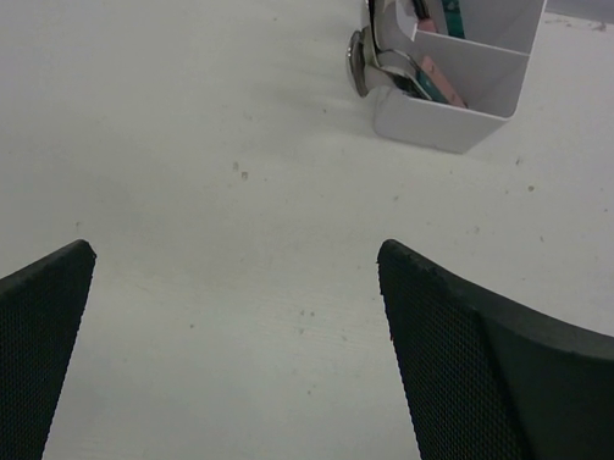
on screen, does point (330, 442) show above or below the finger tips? Below.
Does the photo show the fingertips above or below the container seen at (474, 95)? Below.
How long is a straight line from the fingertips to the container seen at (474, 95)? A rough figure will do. 14 in.
